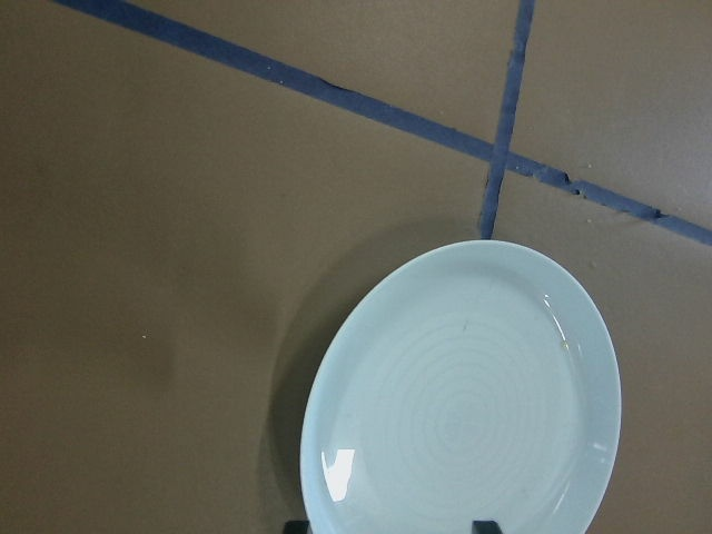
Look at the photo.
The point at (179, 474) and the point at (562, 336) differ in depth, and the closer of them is the point at (179, 474).
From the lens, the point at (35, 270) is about 208 millimetres away.
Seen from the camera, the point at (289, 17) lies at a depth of 251 millimetres.
